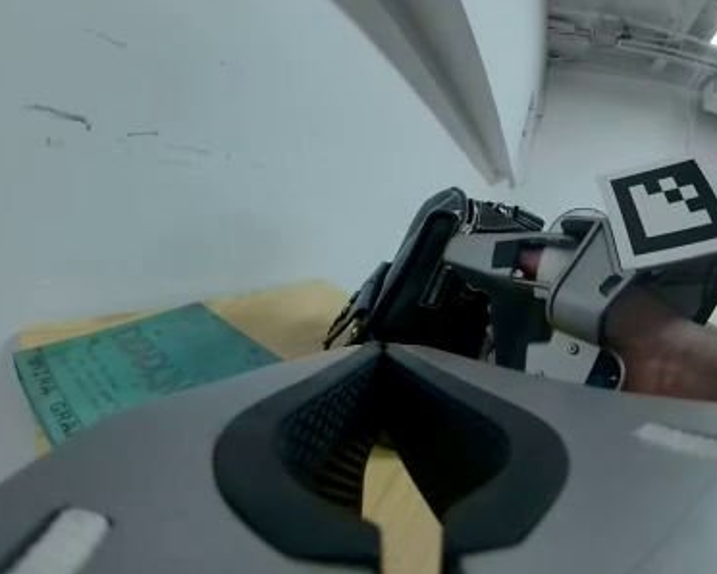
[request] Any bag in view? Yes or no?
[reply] yes
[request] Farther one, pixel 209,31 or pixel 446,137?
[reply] pixel 446,137
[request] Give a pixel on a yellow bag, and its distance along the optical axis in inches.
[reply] no yellow bag in this image
